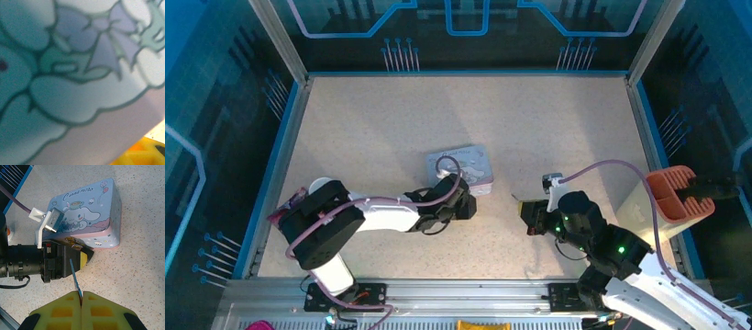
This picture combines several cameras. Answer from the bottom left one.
How far back from the lens is the tin at (89, 216)? (in cm) Just the number. -> 26
What is the depth value of the spot at (1, 171)? (in cm) Just the number. -> 70
Estimate the distance from the camera to the spot at (17, 291). (in cm) Just the number. -> 38
Estimate the camera's range to the spot at (97, 239). (in cm) Just the number. -> 26
